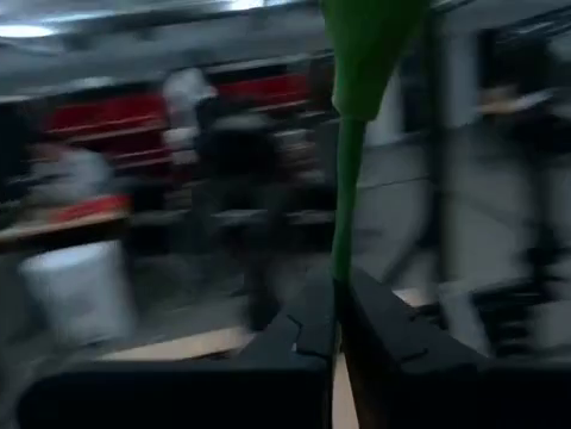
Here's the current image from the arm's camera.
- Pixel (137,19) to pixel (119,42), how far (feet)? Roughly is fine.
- 1 foot
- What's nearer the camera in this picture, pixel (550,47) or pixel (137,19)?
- pixel (550,47)
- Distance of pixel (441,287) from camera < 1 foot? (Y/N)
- N
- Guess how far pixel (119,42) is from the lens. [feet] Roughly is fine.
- 15 feet
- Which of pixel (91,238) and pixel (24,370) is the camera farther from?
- pixel (91,238)
